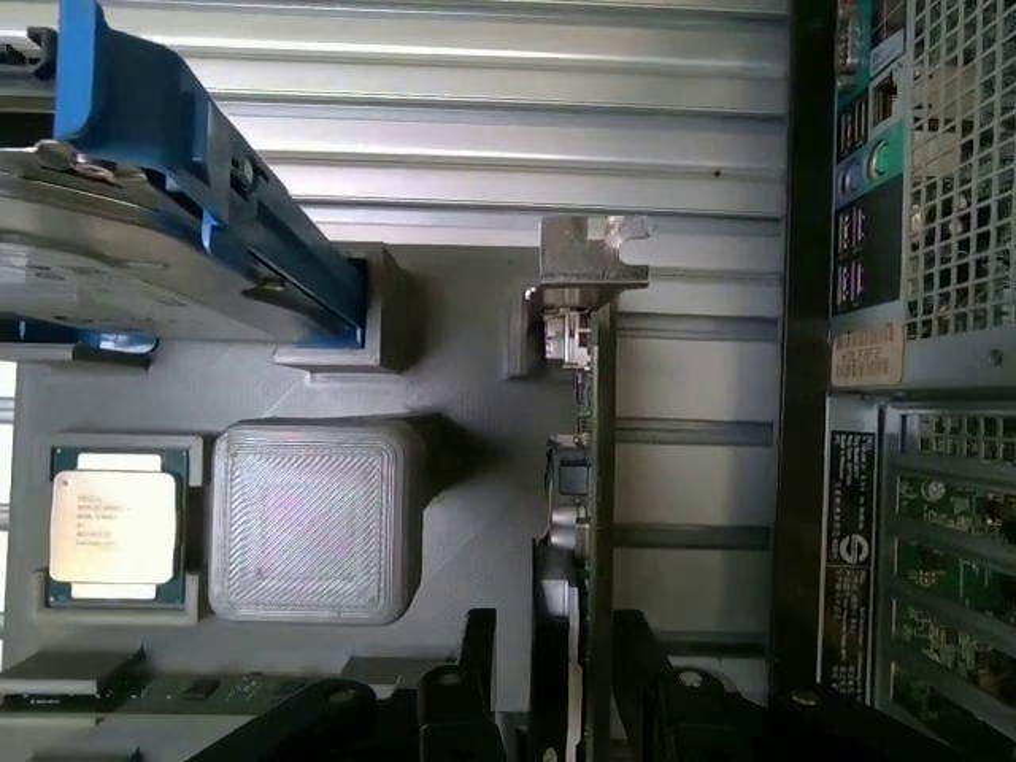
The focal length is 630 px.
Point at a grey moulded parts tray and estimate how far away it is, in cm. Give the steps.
Location: (319, 500)
Endpoints: (317, 621), (325, 420)
Span in the image = sqrt((325 - 317)**2 + (621 - 420)**2) = 201 px
True span ~ 2.7 cm
Depth = focal length * true span / span in the image = 630 * 2.7 / 201 = 8.5 cm
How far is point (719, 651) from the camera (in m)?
0.227
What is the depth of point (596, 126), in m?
0.236
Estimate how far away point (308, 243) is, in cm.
13.7
